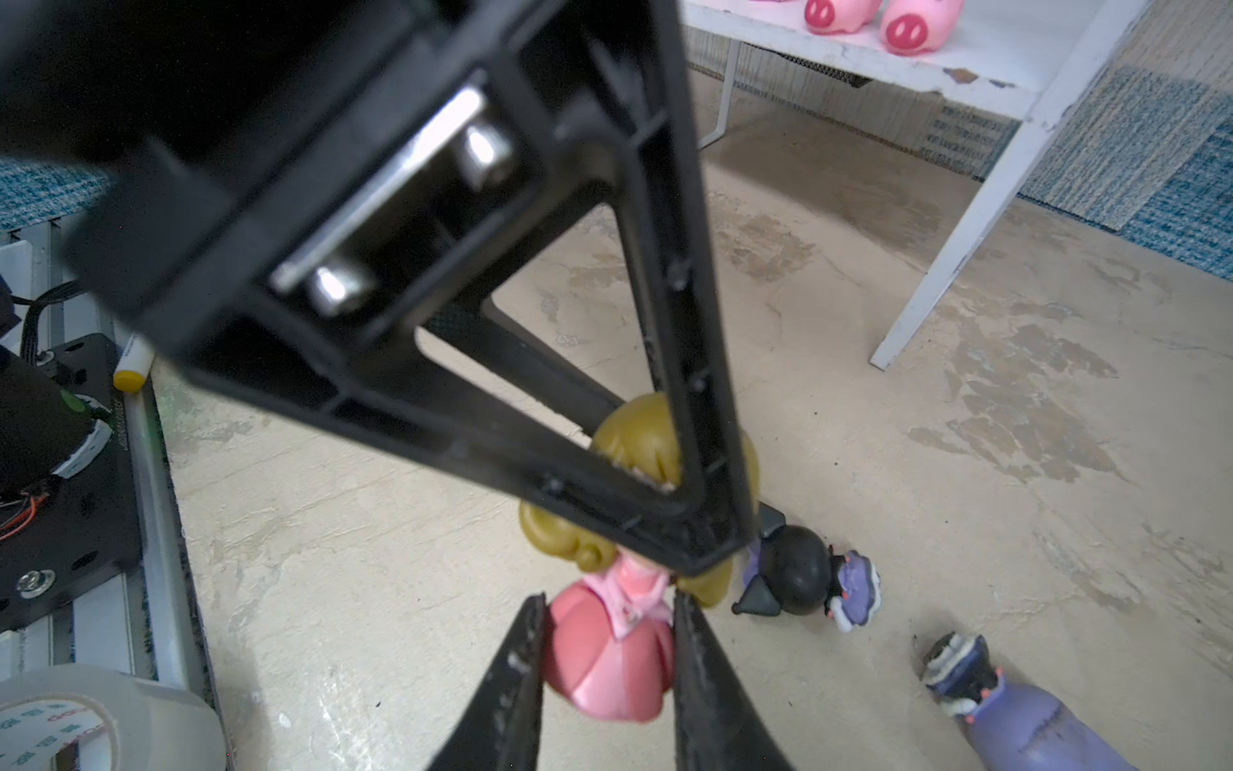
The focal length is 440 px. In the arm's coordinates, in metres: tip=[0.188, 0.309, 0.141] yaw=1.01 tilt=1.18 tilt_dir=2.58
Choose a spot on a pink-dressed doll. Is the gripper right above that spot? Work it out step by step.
Pink-dressed doll: pixel (617, 667)
Going straight down, the gripper lands at: (605, 628)
Gap right in the picture ≈ 0.002 m
Gap up in the picture ≈ -0.009 m
Picture right, in the arm's axes = (cos(yaw), sin(yaw)) = (cos(1.01), sin(1.01)) = (0.532, 0.847)
Picture up, in the arm's axes = (-sin(yaw), cos(yaw)) = (-0.847, 0.532)
Move = gap right * picture right + gap up * picture up = 0.002 * (0.532, 0.847) + (-0.009) * (-0.847, 0.532) = (0.009, -0.003) m
Goal = tip + move = (0.188, 0.309) + (0.009, -0.003) = (0.197, 0.306) m
Length of the move = sqrt(0.009^2 + (-0.003)^2) = 0.009 m
Lined up (within 0.02 m)? 0.009 < 0.02, so yes
